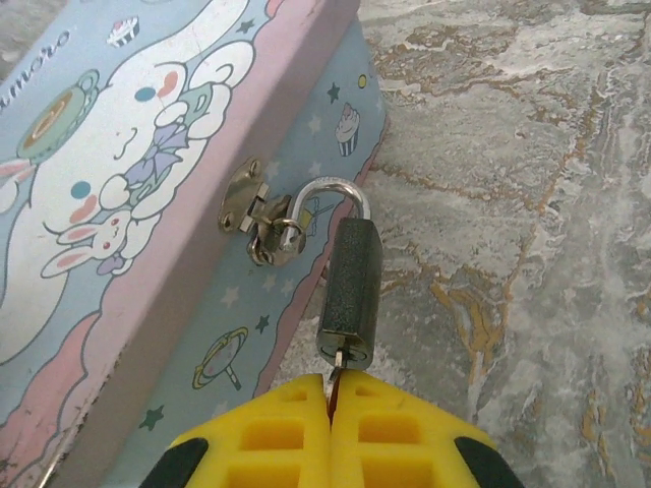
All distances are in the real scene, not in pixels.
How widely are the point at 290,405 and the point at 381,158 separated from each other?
0.12 m

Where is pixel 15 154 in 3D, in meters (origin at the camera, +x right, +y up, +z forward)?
(-0.103, 0.030, 0.130)

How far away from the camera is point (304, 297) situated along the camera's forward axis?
150 mm

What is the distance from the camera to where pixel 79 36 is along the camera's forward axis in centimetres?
14.9

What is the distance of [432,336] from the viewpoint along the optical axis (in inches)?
5.31

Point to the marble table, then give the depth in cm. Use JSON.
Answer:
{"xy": [509, 203], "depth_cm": 14.5}

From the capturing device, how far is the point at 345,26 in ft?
0.40

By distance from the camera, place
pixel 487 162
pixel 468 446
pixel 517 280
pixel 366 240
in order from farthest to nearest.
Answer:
pixel 487 162
pixel 517 280
pixel 366 240
pixel 468 446

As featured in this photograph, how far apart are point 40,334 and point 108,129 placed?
0.204ft

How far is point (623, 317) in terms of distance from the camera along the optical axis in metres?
0.12

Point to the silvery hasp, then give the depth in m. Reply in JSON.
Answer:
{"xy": [249, 200], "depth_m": 0.103}

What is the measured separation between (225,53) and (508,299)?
0.383ft

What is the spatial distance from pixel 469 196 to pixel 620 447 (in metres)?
0.09

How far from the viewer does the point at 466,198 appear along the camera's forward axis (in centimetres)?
15.2

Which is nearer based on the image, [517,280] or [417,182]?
[517,280]

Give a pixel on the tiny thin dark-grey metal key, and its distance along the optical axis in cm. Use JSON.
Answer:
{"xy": [338, 359], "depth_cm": 9.0}

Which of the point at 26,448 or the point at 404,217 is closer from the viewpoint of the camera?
the point at 26,448

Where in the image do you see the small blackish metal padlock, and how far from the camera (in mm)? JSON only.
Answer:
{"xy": [349, 285], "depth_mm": 85}

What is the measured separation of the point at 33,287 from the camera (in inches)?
3.96

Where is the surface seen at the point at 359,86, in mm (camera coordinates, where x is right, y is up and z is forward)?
(12, 56, 141)

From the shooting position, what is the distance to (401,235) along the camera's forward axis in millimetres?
154
